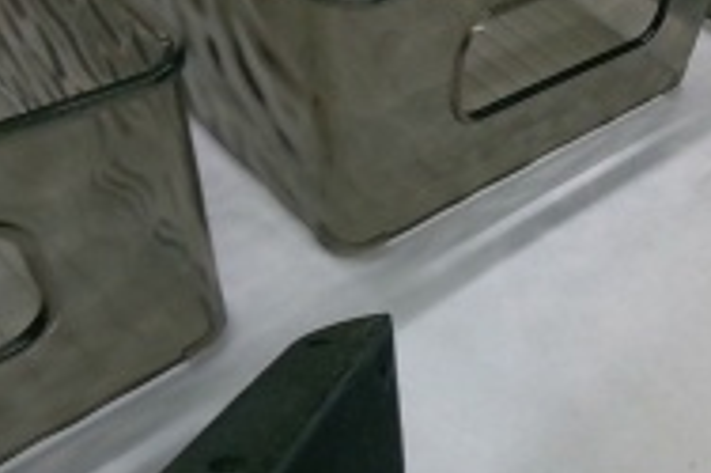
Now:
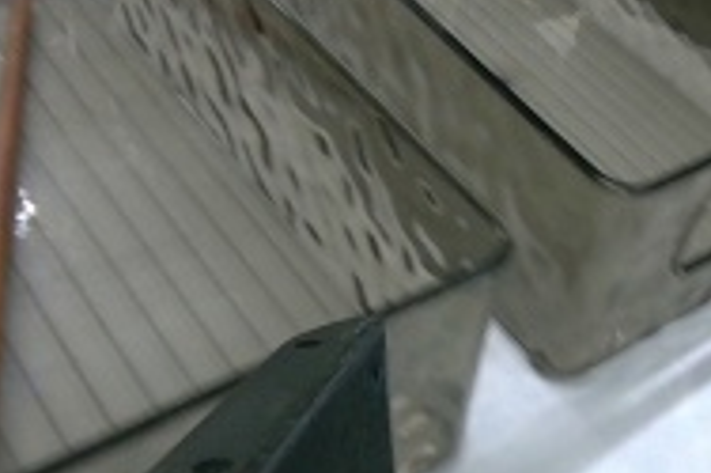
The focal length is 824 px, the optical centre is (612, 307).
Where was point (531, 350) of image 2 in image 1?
[312, 224]
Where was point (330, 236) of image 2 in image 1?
hidden
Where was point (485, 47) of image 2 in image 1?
out of view
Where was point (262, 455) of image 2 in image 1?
on the gripper
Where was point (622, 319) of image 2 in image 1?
[409, 179]
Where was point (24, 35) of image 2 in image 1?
out of view
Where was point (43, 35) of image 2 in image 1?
out of view
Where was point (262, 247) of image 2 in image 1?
out of view
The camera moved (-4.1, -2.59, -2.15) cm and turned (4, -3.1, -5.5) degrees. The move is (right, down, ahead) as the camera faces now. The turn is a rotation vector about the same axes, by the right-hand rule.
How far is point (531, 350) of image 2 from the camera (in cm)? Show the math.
Match in image 1: (312, 224)
Lens distortion: small
Corrected for the turn = (312, 224) rotated by (-4, 3.1, 5.5) degrees = (369, 257)
Disparity in x = 369 - 531 = -162 px
Pixels from centre = 369 - 612 = -243 px
Depth = (focal length · move right - pixels from centre · move ahead) / disparity = (824 · (-4.1) - (-243) · (-2.15)) / (-162) = (-3378.4 - 522.45) / (-162) = -3900.85 / (-162) = 24.1 cm
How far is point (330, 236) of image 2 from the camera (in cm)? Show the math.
Match in image 1: hidden, so can't triangulate
Depth by eye ≈ 23.1 cm
